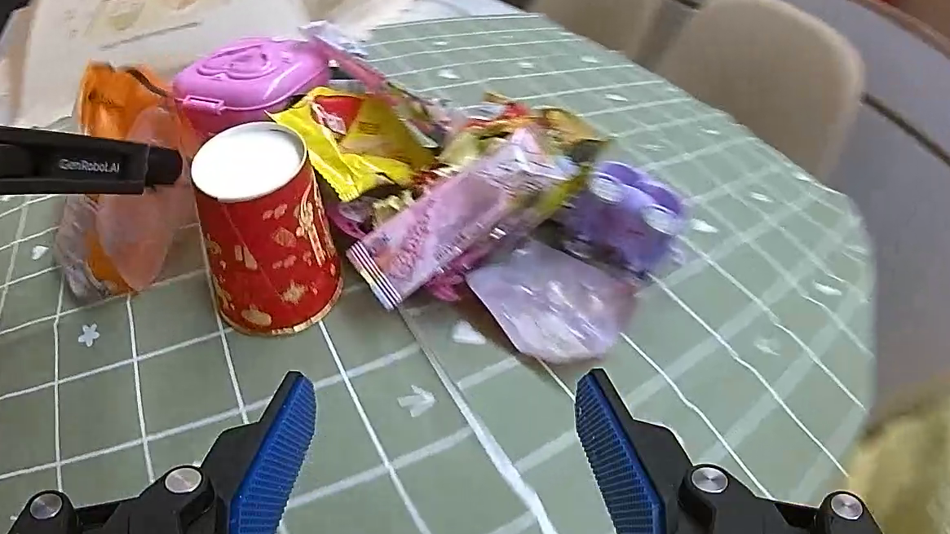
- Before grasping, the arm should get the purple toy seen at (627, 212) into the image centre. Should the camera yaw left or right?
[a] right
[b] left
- a
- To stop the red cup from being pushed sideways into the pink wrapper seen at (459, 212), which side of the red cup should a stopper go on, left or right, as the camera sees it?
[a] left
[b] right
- b
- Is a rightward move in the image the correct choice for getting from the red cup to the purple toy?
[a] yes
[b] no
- a
